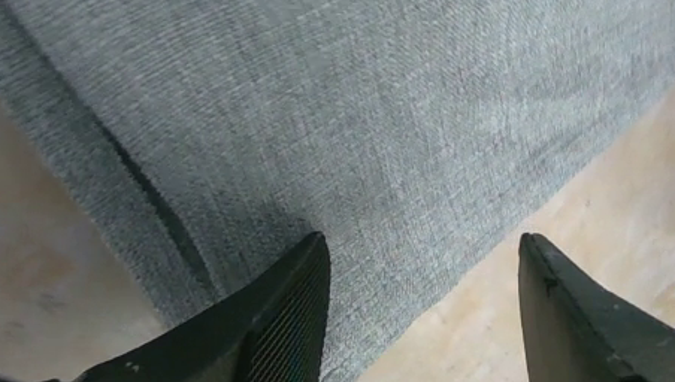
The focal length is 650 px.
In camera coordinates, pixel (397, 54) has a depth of 0.144 m.
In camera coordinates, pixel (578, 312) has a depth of 0.093 m.
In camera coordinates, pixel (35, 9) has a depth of 0.101 m.
